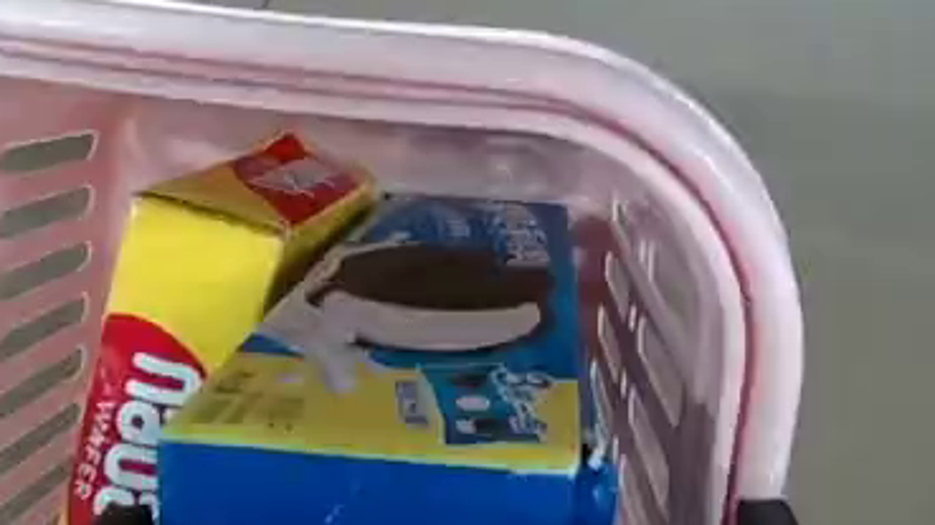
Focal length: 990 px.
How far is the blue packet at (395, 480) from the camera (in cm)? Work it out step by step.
True size ~ 6.4 cm
Edges: (160, 480), (614, 480)
Apparent size = 614 - 160 = 454 px
Distance from the camera = focal length * true size / apparent size = 990 * 6.4 / 454 = 14.0 cm
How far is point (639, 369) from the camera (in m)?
0.222
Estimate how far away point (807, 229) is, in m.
0.306
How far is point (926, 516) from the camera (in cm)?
31.7
